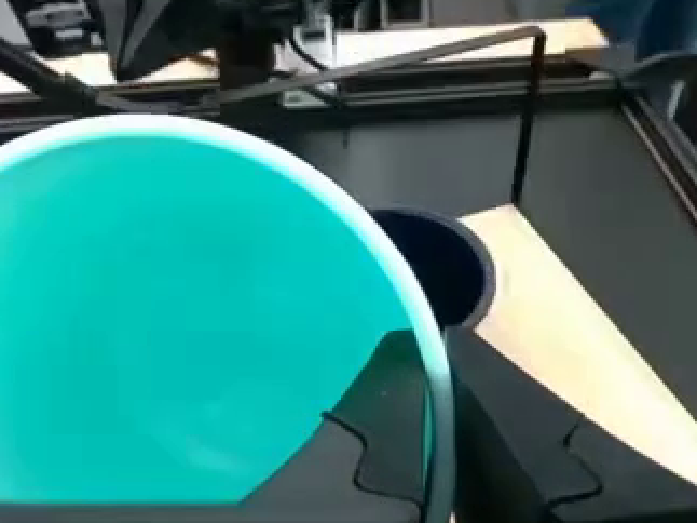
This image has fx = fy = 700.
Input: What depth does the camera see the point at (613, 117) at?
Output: roughly 63.6 centimeters
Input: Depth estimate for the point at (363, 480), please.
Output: roughly 6.2 centimeters
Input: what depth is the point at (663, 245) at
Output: roughly 51.5 centimeters
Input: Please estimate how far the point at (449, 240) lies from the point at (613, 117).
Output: roughly 36.9 centimeters
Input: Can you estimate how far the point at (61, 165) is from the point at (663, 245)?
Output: roughly 49.3 centimeters
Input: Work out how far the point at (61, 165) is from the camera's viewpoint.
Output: roughly 10.7 centimeters
